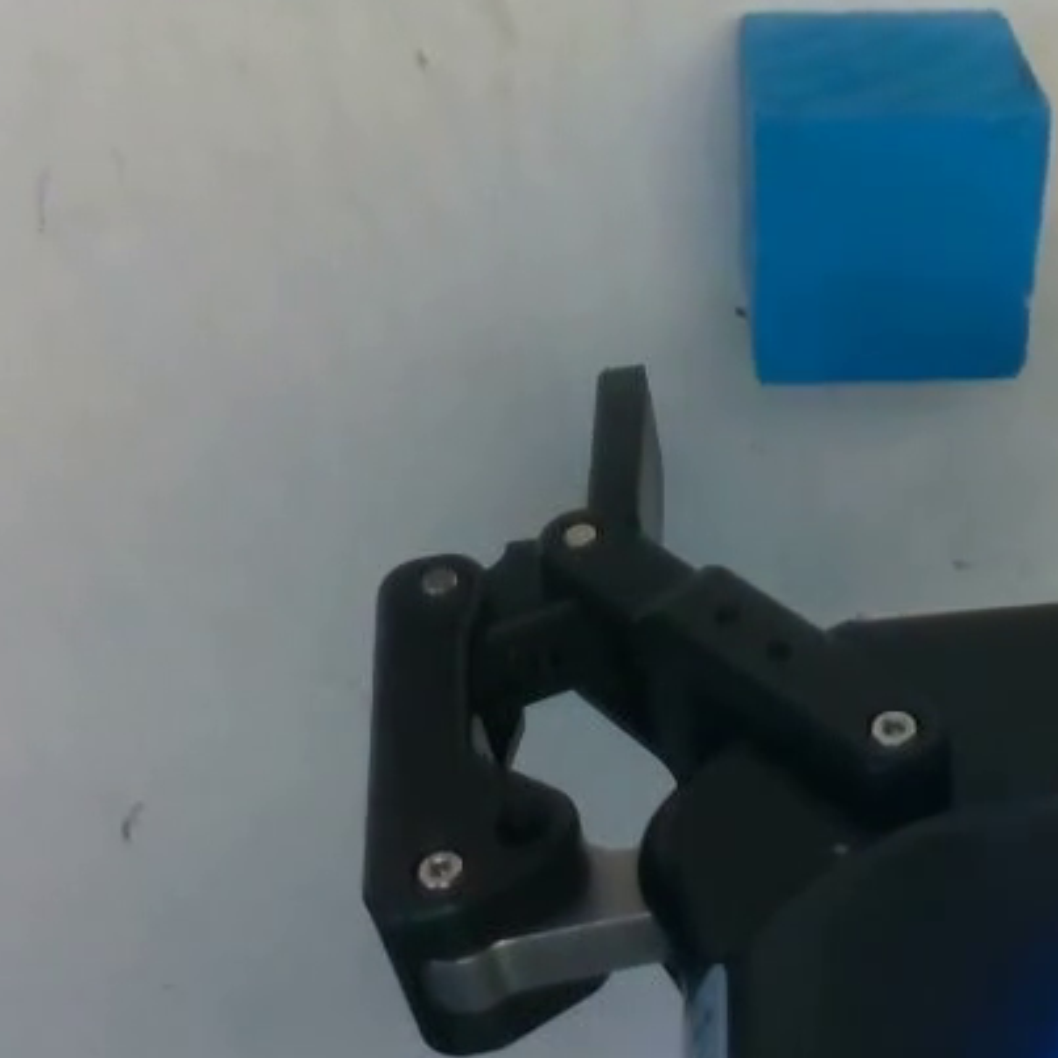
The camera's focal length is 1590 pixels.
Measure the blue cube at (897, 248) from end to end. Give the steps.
Actual span ≈ 6.6 cm
Edge pixels: (892, 13), (901, 378)
Span in pixels = √((901 - 892)² + (378 - 13)²) = 365 px
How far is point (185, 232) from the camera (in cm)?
31.7
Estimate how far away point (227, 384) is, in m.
0.338
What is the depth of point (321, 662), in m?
0.385
